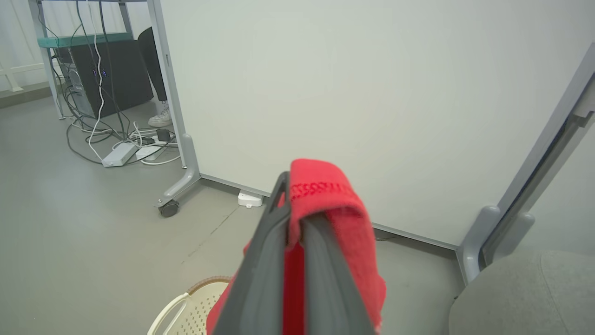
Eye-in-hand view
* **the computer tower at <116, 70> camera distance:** 1560 mm
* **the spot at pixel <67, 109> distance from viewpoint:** 1563 mm
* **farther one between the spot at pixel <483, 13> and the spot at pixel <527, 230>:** The spot at pixel <527, 230>
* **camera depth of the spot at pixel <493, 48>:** 408 mm
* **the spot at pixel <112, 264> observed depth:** 632 mm
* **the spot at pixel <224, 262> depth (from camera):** 660 mm
